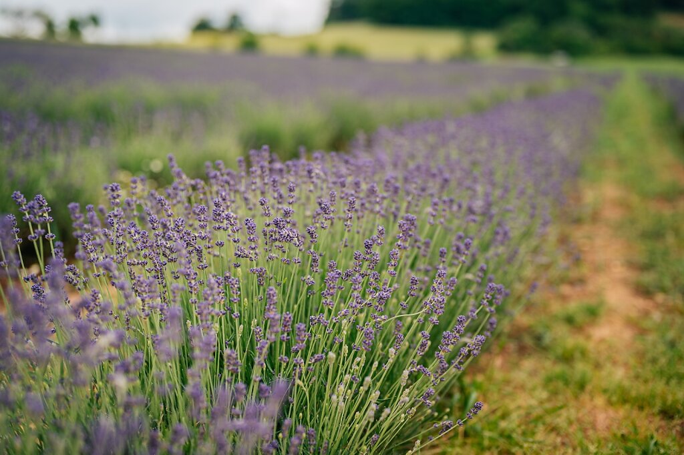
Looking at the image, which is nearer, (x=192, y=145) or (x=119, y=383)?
(x=119, y=383)

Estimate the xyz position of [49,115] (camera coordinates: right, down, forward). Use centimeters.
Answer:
(-352, -135, 529)

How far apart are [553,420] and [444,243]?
39.4 inches

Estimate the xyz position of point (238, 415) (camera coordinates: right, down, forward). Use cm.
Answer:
(-29, 54, 125)

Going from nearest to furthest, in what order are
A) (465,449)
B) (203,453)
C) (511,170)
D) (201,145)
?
(203,453), (465,449), (511,170), (201,145)

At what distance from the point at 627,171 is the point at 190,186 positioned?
6.47 meters

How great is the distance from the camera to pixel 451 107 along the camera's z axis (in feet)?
25.0

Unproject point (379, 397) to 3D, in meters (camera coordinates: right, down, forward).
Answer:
(0.14, 0.65, 1.68)

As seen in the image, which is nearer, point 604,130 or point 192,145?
point 192,145

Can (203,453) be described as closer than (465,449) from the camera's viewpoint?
Yes

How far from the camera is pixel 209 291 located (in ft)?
3.61

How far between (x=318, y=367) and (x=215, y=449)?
1.37 feet

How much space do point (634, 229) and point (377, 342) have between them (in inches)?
157

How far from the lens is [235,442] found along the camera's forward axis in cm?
126

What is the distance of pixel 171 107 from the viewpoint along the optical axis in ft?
20.2

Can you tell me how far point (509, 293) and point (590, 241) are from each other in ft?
7.93

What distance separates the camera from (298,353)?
130 centimetres

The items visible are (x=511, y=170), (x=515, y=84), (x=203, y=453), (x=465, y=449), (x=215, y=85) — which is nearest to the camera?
(x=203, y=453)

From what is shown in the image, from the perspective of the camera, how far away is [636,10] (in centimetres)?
4969

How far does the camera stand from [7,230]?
3.82 ft

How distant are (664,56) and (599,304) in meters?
51.1

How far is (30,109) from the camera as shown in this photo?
15.5 feet

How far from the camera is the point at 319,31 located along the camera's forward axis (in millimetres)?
44688
